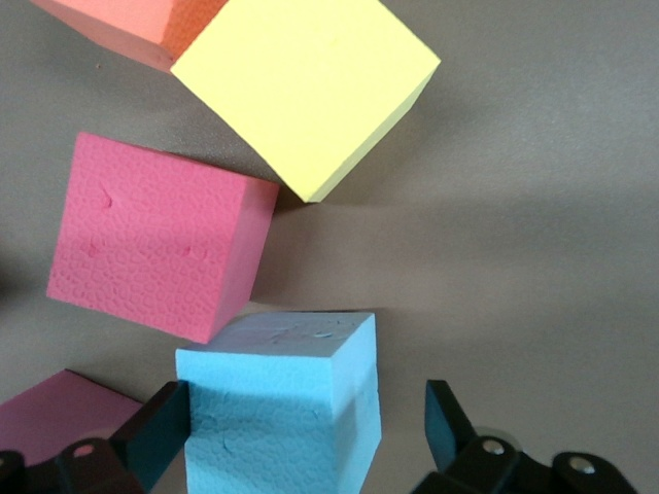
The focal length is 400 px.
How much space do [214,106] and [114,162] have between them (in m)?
0.04

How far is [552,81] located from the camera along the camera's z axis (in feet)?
0.58

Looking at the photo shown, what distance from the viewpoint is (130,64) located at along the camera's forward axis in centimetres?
18.5

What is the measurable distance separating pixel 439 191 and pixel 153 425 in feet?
0.48

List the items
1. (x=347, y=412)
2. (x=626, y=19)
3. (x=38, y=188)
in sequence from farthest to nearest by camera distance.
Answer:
1. (x=38, y=188)
2. (x=626, y=19)
3. (x=347, y=412)

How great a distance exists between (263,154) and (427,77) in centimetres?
5.7

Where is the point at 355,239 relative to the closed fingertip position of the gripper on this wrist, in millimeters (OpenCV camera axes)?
(21, -68, 25)

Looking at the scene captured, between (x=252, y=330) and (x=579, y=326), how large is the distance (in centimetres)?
15.2

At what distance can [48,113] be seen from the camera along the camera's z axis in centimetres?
19.0

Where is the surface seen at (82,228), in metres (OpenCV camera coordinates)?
(-0.084, -0.008, 0.133)

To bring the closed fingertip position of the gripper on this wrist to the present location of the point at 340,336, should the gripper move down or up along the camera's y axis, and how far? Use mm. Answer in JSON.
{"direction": "up", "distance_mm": 29}

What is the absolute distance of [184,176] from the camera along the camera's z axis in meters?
0.13

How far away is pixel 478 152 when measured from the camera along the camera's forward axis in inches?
7.15

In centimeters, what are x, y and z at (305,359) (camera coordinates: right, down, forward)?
(-0.9, 3.6, 13.3)

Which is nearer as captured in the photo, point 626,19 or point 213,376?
point 213,376

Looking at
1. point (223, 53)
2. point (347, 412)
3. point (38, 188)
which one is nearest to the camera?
point (223, 53)

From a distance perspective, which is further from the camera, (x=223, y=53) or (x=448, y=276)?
(x=448, y=276)

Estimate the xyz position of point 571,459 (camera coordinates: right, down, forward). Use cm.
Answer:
(5.9, 5.1, 9.7)

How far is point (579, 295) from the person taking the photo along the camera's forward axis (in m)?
0.19

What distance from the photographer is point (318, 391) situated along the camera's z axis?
0.434 ft

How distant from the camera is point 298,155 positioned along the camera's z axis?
0.12m

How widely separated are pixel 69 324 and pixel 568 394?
0.25 m

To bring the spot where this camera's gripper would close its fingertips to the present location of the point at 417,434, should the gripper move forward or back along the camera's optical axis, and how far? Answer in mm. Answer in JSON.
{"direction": "forward", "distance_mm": 34}

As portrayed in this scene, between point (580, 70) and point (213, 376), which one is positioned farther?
point (580, 70)

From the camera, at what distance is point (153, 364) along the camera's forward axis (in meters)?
0.20

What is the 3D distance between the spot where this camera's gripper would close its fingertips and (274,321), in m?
0.04

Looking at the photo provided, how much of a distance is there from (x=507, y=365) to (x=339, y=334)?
9.2 centimetres
